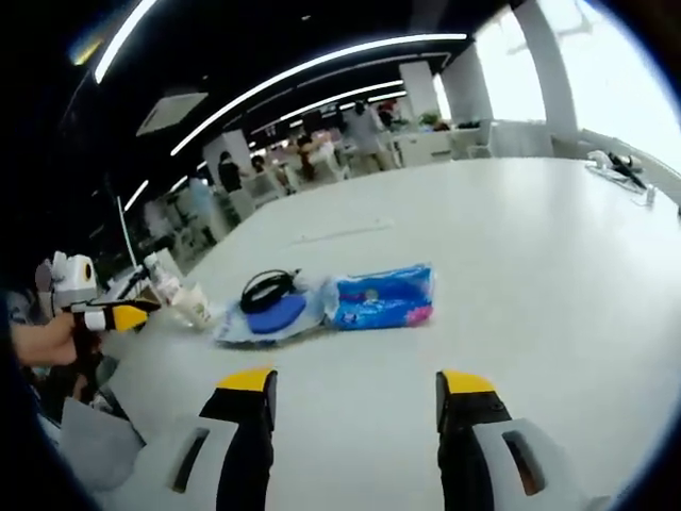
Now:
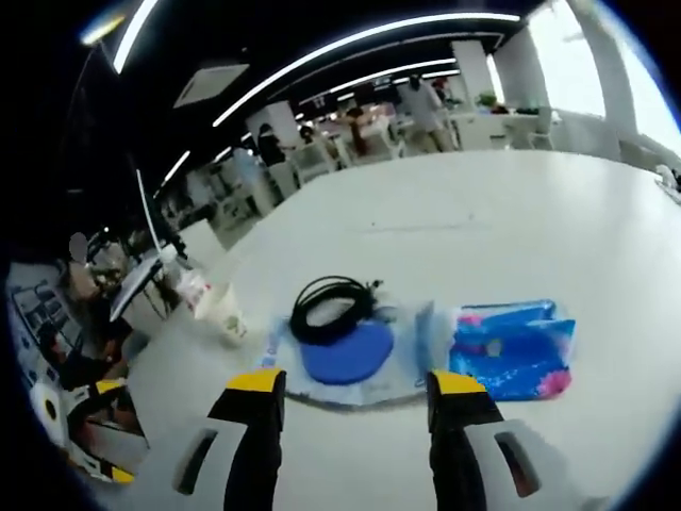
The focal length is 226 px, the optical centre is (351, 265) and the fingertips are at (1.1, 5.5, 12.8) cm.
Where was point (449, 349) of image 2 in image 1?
[338, 300]
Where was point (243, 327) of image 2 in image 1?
[207, 313]
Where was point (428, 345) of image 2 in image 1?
[324, 299]
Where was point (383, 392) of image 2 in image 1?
[295, 330]
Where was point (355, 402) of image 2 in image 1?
[277, 338]
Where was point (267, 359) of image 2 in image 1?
[223, 328]
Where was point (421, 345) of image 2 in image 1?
[321, 301]
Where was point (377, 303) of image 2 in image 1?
[297, 283]
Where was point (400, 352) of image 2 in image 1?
[309, 308]
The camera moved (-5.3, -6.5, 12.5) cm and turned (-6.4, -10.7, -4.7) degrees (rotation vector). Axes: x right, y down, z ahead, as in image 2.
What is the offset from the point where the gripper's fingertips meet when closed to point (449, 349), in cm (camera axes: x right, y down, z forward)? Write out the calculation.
Same point in image 1: (338, 300)
Lens distortion: too large to triangulate
Depth ≈ 17.8 cm
Right of the camera ≈ 8.7 cm
Down from the camera ≈ 7.5 cm
From the fingertips = (right, down, depth) - fingertips = (8.7, 7.5, 17.8) - (1.1, 5.5, 12.8) = (7.6, 2.0, 5.0) cm
Between the fingers? no
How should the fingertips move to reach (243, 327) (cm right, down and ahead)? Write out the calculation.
Same point in image 1: (207, 313)
Lens distortion: large, but it mostly cancels out here
Corrected for the turn = (207, 313) rotated by (6.4, 10.7, 4.7) degrees = (260, 275)
Parallax in y = 275 - 327 = -52 px
Pixels from centre = 275 - 265 = 10 px
Depth = (focal length × move down - pixels from centre × move ahead) / parallax = (226 × (-6.5) - 10 × 12.5) / (-52) = (-1469 - 125) / (-52) = -1594 / (-52) = 30.7 cm
Right of the camera ≈ -16.5 cm
Down from the camera ≈ 9.4 cm
From the fingertips = (right, down, depth) - fingertips = (-16.5, 9.4, 30.7) - (1.1, 5.5, 12.8) = (-17.6, 3.9, 17.9) cm
Between the fingers? no
